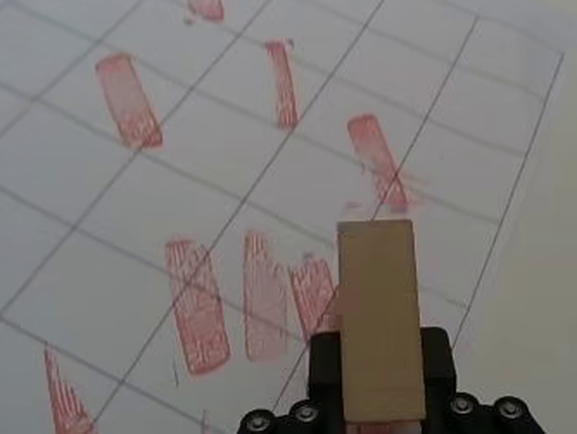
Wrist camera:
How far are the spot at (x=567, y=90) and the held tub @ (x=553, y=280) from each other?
I can't see the held tub here.
Find a stamp and give the pixel.
(x=379, y=289)
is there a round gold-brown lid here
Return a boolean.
False
